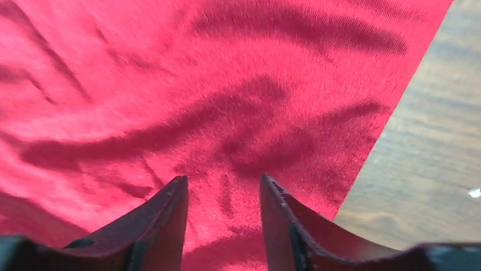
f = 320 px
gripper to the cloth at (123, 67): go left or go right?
left
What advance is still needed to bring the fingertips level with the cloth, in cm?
roughly 4.9 cm
